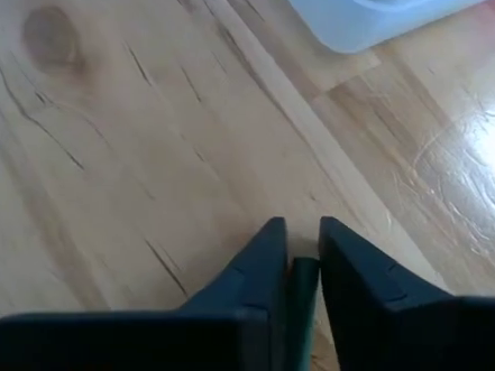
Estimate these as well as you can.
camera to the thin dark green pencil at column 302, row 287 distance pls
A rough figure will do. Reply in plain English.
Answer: Maybe 4 in.
